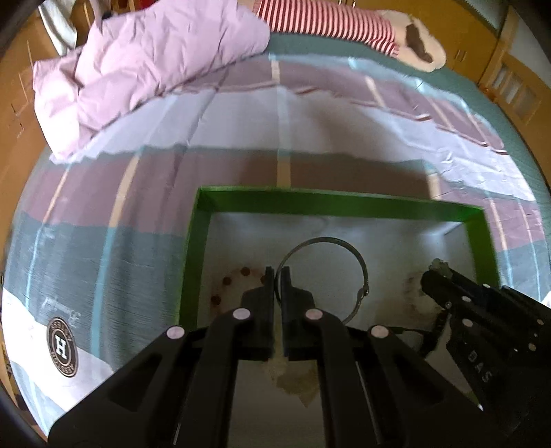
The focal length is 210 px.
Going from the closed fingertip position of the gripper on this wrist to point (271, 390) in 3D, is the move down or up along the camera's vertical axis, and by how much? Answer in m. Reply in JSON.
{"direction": "down", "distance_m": 0.111}

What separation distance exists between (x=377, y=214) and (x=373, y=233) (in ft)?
0.123

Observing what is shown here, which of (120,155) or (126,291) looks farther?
(120,155)

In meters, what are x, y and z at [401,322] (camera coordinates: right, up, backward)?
(0.122, -0.101, -0.161)

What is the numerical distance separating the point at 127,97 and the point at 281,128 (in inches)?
10.95

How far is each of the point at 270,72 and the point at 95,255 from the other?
423 millimetres

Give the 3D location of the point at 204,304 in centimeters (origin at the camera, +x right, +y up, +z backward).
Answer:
(-5.6, -6.7, -15.0)

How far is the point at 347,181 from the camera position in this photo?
0.232m

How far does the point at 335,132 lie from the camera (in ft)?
0.879

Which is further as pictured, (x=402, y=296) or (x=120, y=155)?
(x=120, y=155)

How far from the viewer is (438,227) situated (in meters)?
0.181

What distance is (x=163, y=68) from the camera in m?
0.261

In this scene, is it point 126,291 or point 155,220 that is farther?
point 155,220

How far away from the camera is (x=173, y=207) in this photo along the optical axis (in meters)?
0.208

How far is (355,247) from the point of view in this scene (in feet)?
0.634

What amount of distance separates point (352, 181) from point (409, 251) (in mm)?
103

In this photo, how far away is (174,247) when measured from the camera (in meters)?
0.189

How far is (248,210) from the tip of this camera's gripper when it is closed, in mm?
55

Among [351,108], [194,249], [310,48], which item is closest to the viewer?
[194,249]

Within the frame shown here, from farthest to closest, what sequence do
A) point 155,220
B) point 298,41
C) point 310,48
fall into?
point 298,41 → point 310,48 → point 155,220

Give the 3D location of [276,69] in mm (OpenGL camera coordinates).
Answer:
(1, 304, -354)

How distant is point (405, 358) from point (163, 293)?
19.1 centimetres

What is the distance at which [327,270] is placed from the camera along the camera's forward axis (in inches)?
7.26

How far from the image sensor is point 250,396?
0.132 meters

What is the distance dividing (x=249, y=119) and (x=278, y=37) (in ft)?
1.561

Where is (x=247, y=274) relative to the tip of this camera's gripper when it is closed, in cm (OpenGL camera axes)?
(-2.5, -1.4, -4.9)

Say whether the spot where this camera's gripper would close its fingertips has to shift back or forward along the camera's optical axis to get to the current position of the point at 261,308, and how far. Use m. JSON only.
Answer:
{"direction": "back", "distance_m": 0.044}
